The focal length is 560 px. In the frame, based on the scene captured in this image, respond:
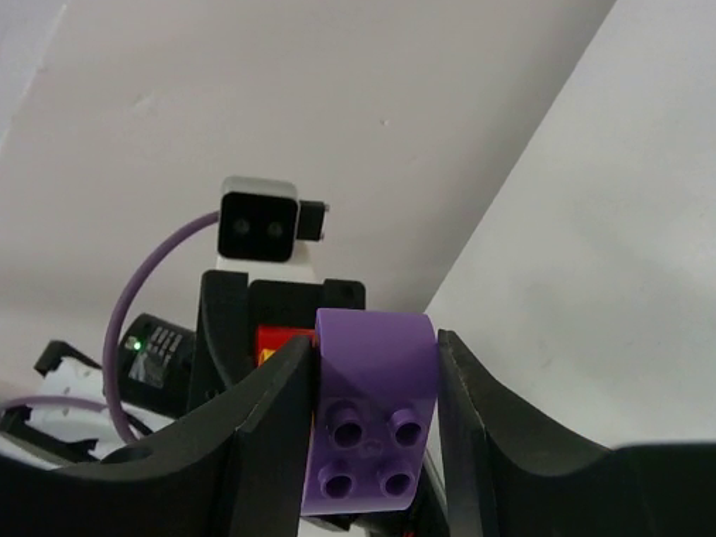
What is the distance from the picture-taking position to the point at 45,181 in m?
0.690

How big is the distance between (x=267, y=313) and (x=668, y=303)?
0.934 feet

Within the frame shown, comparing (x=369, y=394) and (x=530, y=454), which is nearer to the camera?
(x=530, y=454)

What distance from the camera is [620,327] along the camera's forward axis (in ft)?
1.369

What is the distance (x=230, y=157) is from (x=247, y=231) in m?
0.432

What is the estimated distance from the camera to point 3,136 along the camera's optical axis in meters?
0.684

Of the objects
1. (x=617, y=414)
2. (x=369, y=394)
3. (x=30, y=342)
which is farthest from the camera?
(x=30, y=342)

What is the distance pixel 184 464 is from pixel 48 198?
28.75 inches

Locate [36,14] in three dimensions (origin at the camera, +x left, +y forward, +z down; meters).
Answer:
(0.362, 0.651, -0.286)

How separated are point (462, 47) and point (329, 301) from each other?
1.805 feet

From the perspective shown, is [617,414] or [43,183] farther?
[43,183]

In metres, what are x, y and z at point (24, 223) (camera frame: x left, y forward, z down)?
(0.404, 0.702, -0.054)

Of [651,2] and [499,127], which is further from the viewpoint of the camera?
[499,127]

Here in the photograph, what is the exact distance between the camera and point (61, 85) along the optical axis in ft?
2.162

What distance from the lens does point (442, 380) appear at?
0.123m

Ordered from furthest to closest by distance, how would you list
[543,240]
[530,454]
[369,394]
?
[543,240] > [369,394] > [530,454]

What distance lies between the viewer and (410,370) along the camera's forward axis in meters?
0.140

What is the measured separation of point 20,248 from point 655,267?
709 mm

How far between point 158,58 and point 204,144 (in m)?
0.109

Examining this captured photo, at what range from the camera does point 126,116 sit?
0.681 metres

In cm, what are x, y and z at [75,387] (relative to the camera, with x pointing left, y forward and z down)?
(24.7, 50.4, 10.5)

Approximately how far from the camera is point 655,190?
450mm

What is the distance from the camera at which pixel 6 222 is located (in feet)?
2.292
